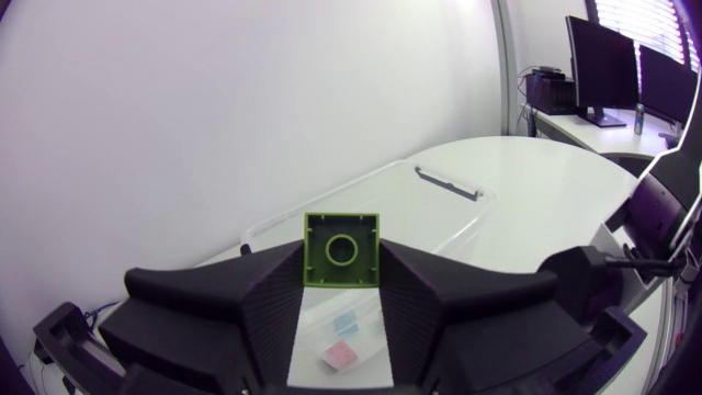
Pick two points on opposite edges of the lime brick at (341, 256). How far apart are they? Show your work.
True size: about 3.3 cm
Opposite edges: (341, 213), (341, 288)
Size in pixels = 288 - 213 = 75 px
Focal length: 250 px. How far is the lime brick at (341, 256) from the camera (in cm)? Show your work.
Distance = focal length * true size / size in pixels = 250 * 3.3 / 75 = 11.0 cm
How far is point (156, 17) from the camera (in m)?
0.327
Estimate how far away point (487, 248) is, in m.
0.399
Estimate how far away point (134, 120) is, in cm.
37.4
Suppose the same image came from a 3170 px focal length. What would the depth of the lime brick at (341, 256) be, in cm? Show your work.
Distance = focal length * true size / size in pixels = 3170 * 3.3 / 75 = 139.5 cm
